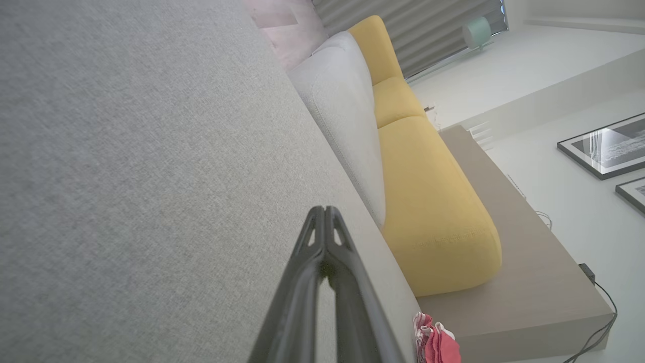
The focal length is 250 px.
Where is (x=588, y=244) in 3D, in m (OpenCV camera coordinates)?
(1.200, 0.236, 1.050)

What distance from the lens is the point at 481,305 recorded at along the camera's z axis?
857mm

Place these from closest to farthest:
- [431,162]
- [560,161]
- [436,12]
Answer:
[431,162] < [560,161] < [436,12]

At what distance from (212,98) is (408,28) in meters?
3.91

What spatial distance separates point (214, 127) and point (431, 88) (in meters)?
3.06

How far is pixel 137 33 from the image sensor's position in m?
0.18

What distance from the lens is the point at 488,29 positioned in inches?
105.24

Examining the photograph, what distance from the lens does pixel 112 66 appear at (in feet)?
0.50

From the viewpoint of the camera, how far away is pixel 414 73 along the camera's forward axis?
3.56 m

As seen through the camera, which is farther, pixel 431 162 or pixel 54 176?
pixel 431 162

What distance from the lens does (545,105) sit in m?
1.73

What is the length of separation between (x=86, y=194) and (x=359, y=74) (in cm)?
159.7

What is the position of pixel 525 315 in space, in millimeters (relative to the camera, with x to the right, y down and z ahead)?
(651, 397, 761)

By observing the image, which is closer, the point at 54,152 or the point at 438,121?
the point at 54,152

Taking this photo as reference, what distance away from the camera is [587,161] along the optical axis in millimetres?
1366

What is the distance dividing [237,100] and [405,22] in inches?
152.14

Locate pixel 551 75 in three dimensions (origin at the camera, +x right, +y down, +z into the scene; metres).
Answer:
(1.710, -0.873, 1.752)

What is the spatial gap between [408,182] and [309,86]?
64.2cm

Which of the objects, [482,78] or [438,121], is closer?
[438,121]

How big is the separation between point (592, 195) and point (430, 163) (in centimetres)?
92.6

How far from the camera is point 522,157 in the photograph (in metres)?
1.66

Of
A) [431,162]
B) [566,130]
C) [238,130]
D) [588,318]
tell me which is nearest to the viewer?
[238,130]

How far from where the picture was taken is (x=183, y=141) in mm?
181
